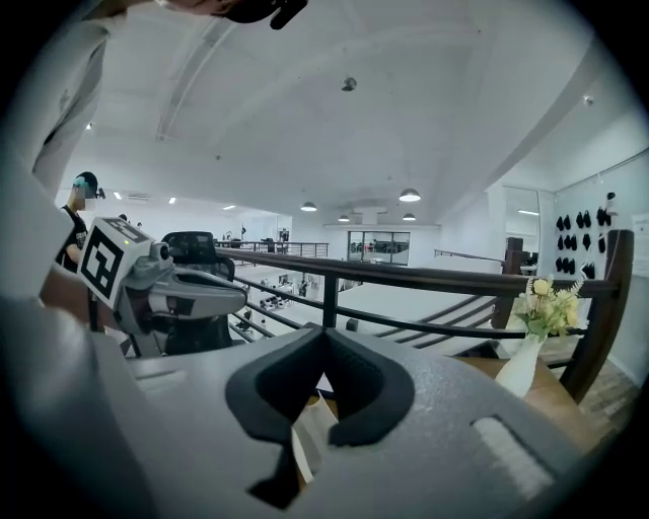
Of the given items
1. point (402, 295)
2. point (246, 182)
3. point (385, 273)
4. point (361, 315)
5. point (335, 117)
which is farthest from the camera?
point (246, 182)

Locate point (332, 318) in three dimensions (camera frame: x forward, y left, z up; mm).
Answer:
(692, -30, -305)

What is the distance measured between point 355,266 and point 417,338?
6.003ft

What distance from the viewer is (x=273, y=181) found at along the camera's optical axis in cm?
429.8

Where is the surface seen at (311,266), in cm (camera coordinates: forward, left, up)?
(72.7, 6.7, -5.4)

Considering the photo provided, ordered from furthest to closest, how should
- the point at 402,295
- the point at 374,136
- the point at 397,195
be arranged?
the point at 397,195 → the point at 374,136 → the point at 402,295

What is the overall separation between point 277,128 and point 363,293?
349.4 cm

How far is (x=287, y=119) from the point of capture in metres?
2.279

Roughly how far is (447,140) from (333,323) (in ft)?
12.856

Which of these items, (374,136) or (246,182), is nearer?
(374,136)

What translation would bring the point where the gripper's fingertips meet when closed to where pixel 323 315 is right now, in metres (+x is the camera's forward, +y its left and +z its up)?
(0.598, 0.002, -0.241)

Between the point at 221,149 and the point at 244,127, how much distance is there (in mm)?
969

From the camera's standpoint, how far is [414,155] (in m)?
2.892

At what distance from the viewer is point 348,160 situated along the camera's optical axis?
11.487 feet

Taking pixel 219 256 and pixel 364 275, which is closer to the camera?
pixel 364 275

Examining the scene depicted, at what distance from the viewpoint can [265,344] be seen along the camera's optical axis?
0.244 ft

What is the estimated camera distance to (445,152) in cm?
248.8

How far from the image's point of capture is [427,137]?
228.9cm

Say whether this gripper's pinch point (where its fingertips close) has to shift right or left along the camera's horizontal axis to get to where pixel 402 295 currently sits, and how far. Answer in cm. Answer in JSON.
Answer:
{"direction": "right", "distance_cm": 104.3}

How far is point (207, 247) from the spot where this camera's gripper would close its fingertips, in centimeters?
89.0

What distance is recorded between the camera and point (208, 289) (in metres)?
0.138

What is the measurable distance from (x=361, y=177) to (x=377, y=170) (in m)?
0.563

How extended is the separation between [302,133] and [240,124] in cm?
128.2

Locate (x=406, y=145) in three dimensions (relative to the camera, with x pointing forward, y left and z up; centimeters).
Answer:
(266.6, -174.1, 237.6)

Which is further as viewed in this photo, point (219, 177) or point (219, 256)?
point (219, 177)

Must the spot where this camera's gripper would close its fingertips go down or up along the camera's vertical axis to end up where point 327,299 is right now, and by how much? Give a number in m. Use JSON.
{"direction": "down", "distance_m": 0.158}

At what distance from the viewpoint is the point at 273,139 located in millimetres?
2773
